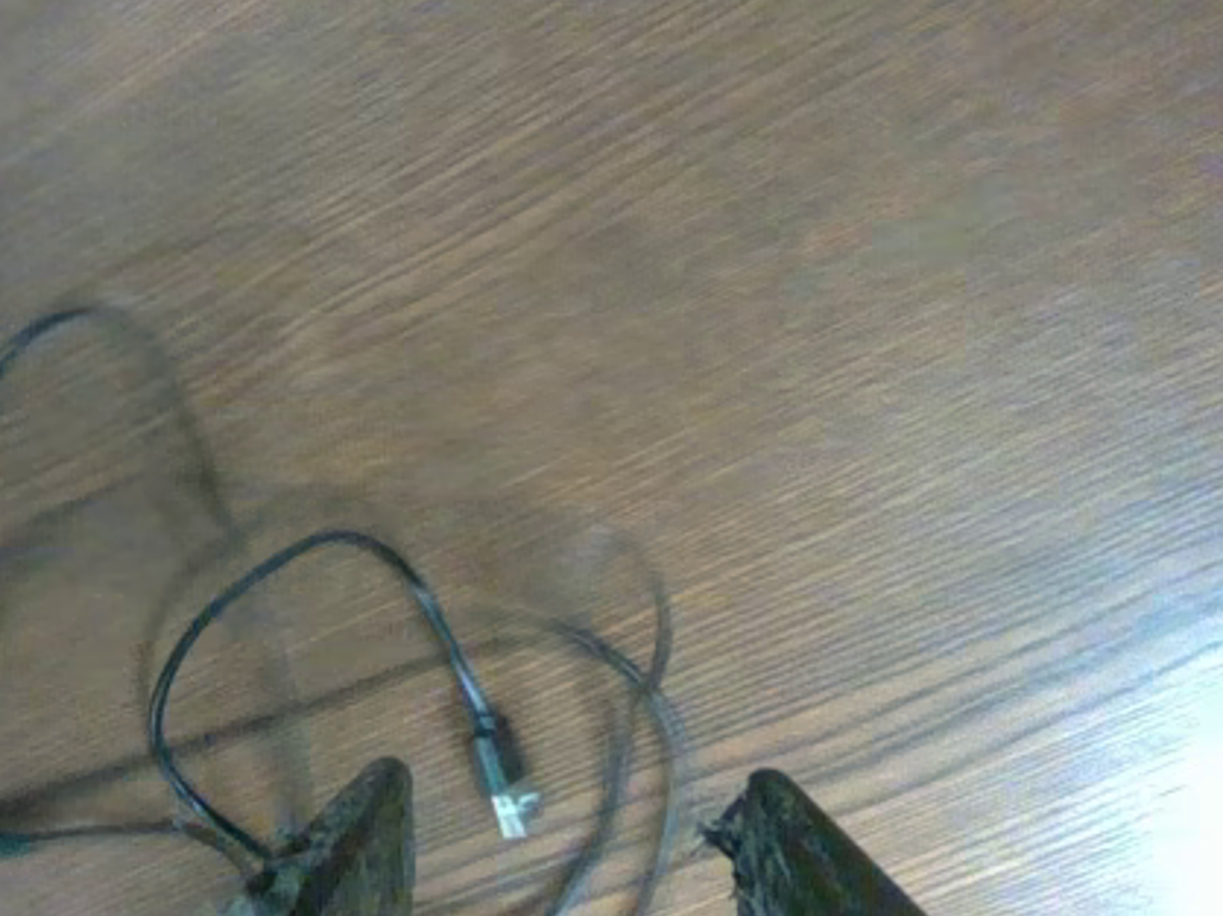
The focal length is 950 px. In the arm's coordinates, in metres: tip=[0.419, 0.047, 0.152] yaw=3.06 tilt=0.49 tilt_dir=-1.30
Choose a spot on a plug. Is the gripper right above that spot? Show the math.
Plug: at (495, 747)
Where the gripper would land: (694, 610)
Offset right in the picture ≈ -0.054 m
Offset up in the picture ≈ -0.040 m
Picture right, in the arm's axes = (cos(yaw), sin(yaw)) = (cos(3.06), sin(3.06)) = (-0.997, 0.082)
Picture up, in the arm's axes = (-sin(yaw), cos(yaw)) = (-0.082, -0.997)
Move = offset right × picture right + offset up × picture up = -0.054 × (-0.997, 0.082) + (-0.040) × (-0.082, -0.997) = (0.057, 0.035) m
Goal = tip + move = (0.419, 0.047) + (0.057, 0.035) = (0.476, 0.082) m
Distance to move = √(0.057² + 0.035²) = 0.067 m
Lined up (within 0.02 m)? 0.067 ≥ 0.02, so no
